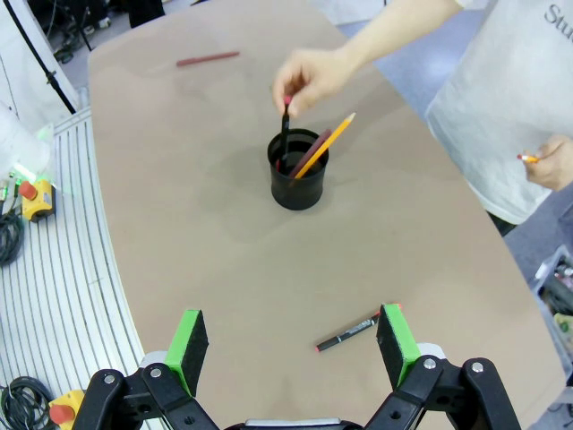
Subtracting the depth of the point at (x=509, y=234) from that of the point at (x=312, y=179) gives -102.4 centimetres.
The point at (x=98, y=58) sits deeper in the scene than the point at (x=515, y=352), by 26.7 centimetres.
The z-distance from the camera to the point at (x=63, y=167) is 71.0 centimetres.
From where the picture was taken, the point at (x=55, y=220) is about 65.3 centimetres away.
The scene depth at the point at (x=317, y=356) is 42.0 centimetres.
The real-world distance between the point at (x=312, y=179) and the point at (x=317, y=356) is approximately 24.2 centimetres.
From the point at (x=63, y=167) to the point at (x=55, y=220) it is 15.6 centimetres.
